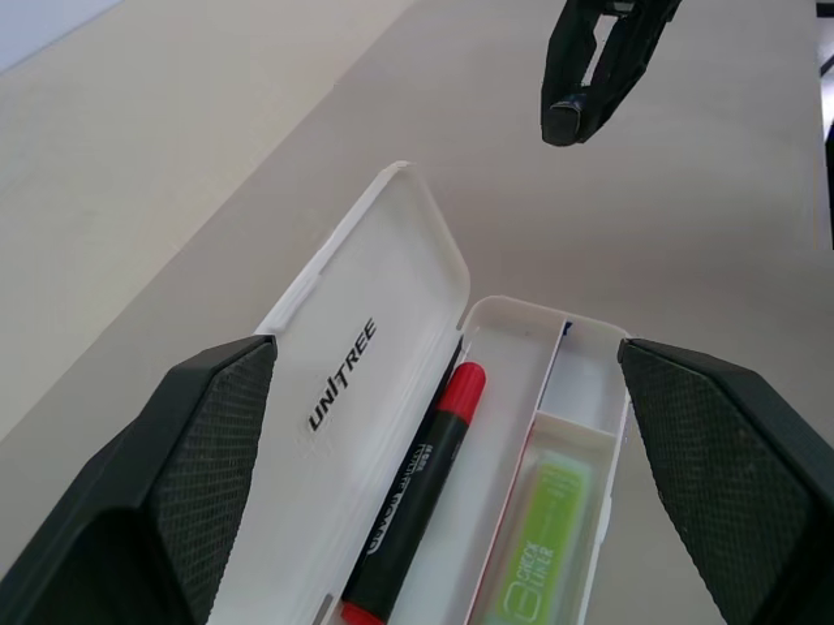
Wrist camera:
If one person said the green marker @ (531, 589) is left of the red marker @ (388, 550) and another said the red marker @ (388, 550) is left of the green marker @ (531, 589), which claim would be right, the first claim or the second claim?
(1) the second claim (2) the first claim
(1)
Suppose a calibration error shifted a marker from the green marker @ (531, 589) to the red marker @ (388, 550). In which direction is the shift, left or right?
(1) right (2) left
(2)
